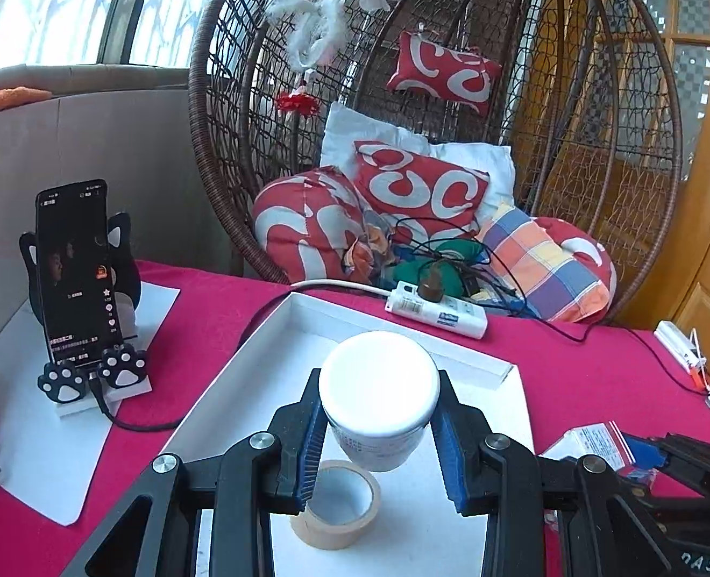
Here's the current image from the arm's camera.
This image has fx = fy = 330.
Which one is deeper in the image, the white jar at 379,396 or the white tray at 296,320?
The white tray.

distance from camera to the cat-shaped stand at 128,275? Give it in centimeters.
26.8 centimeters.

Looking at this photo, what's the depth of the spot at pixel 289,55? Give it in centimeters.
51.4 centimeters.

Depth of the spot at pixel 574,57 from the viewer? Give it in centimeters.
67.3 centimeters.

